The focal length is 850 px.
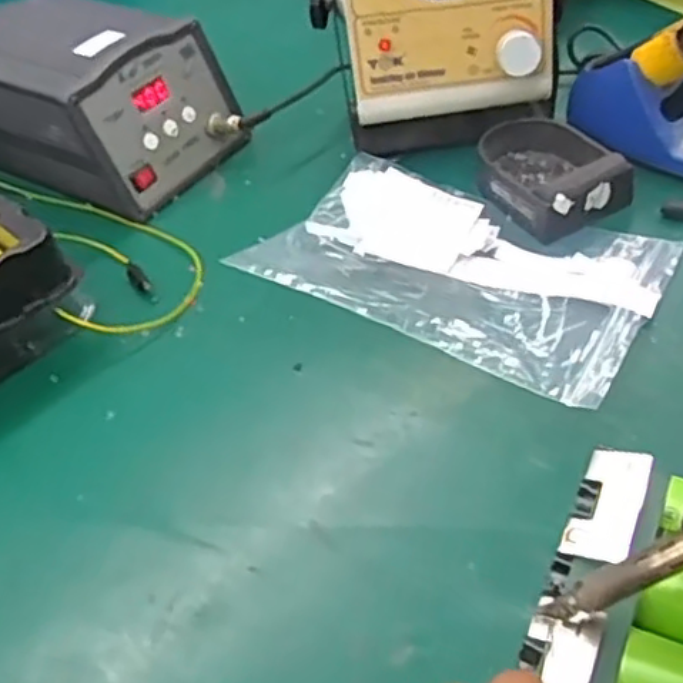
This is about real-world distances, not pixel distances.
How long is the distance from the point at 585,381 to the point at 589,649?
164 millimetres

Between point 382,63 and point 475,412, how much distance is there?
0.835 feet

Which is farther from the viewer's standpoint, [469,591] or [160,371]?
[160,371]

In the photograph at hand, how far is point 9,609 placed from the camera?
16.47 inches

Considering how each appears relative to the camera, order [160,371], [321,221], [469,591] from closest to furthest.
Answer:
[469,591]
[160,371]
[321,221]

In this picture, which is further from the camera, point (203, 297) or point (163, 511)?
point (203, 297)

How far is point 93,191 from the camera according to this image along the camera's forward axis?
0.619 metres

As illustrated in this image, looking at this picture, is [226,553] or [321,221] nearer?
[226,553]

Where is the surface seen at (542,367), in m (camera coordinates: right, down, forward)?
(0.106, 0.013, 0.440)

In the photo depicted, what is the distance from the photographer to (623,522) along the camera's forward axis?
31.5 cm

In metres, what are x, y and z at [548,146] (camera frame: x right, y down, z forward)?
(0.150, -0.142, 0.597)

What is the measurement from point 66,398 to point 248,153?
9.72 inches

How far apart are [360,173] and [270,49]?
27.5cm

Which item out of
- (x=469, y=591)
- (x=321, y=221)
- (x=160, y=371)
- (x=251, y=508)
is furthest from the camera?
(x=321, y=221)

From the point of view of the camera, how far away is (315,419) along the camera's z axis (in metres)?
0.469

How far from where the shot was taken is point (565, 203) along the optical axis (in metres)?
0.522

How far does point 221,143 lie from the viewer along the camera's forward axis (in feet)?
2.115

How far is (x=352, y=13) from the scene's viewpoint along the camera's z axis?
54.5 cm

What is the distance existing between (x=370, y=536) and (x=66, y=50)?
1.338 feet

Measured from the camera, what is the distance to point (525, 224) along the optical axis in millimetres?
549

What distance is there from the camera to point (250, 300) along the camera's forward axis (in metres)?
0.537

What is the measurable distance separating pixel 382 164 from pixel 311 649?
0.339 metres

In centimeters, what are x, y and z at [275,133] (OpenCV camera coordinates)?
(-5.2, -16.6, 67.1)
